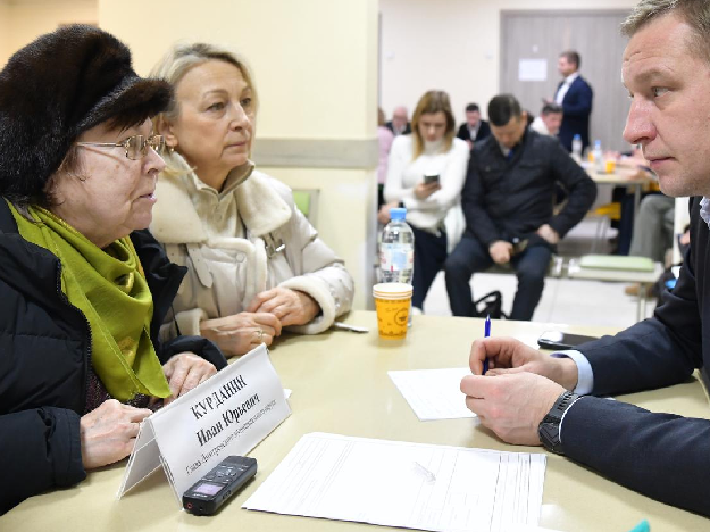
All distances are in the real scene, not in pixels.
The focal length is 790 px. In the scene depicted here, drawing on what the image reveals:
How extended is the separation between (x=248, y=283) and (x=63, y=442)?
875 mm

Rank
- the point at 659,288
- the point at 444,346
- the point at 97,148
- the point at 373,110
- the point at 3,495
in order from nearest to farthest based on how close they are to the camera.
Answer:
the point at 3,495, the point at 97,148, the point at 444,346, the point at 659,288, the point at 373,110

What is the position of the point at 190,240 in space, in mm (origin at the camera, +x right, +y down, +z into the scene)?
(-402, -64, 1962)

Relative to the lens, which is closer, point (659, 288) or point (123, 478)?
point (123, 478)

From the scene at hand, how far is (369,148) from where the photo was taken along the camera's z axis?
4.44 m

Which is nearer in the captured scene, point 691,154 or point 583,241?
point 691,154

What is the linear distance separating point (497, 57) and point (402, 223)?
866 centimetres

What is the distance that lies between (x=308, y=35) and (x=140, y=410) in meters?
3.45

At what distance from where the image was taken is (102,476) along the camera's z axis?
1.23 metres

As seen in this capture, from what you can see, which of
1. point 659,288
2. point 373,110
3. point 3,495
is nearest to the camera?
point 3,495

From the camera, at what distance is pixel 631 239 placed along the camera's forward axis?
7.11 m

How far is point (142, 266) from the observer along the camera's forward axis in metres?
1.71

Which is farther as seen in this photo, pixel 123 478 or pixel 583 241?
pixel 583 241

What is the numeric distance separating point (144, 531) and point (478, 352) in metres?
0.71

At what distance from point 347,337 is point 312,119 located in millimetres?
2707

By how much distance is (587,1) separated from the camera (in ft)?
32.9

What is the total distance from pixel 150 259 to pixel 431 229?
3130 millimetres

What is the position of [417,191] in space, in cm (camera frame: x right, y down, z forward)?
(37, -44, 469)

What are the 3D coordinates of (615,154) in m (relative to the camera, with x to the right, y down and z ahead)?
(2.63, -1.13, 7.89)

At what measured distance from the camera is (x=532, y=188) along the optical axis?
4604 mm

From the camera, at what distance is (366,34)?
4.33 metres

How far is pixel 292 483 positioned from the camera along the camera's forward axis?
3.86 ft

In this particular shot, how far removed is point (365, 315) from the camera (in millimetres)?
2187
